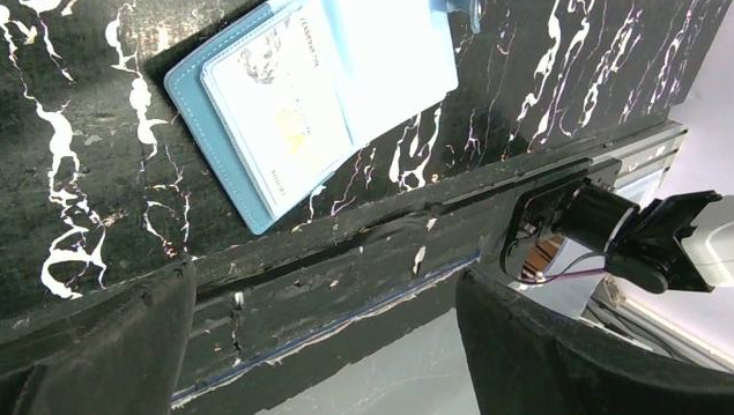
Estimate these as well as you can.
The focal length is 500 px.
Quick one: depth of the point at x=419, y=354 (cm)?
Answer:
Close to 48.9 centimeters.
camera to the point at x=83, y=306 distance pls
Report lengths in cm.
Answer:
I'd say 22.2 centimeters.
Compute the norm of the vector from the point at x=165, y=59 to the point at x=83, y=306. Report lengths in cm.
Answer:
About 12.0 centimeters, straight-line.
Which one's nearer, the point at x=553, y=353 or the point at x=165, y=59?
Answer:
The point at x=553, y=353.
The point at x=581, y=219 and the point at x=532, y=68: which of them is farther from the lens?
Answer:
The point at x=581, y=219, I'd say.
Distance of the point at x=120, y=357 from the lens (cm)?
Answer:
Looks like 9.5 centimeters.
